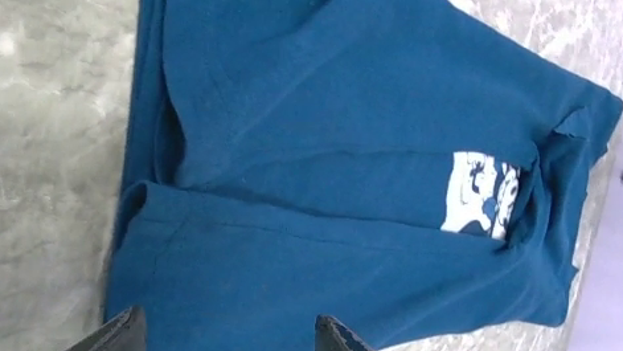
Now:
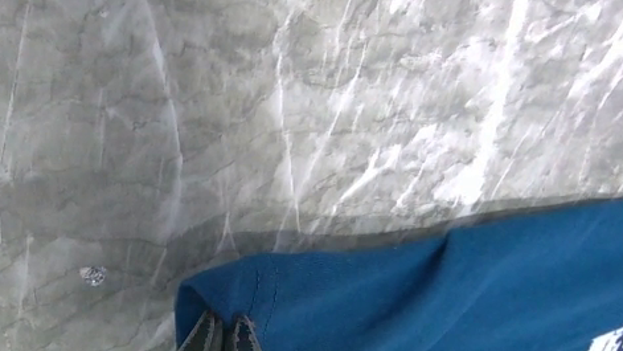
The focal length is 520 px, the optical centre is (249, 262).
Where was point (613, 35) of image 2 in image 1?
out of view
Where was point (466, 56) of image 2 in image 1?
out of view
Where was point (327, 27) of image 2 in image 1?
out of view
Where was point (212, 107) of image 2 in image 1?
out of view
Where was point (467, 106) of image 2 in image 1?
out of view
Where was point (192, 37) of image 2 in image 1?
out of view
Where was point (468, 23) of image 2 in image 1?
out of view
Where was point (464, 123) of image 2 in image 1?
out of view
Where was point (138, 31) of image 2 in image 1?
out of view
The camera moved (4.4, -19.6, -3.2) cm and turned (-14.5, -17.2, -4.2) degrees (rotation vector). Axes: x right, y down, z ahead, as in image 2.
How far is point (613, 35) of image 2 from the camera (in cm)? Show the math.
In image 1: out of view, so can't triangulate
Estimated depth ≈ 19.6 cm
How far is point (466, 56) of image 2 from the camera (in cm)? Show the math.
In image 1: out of view, so can't triangulate
Estimated depth ≈ 17.0 cm
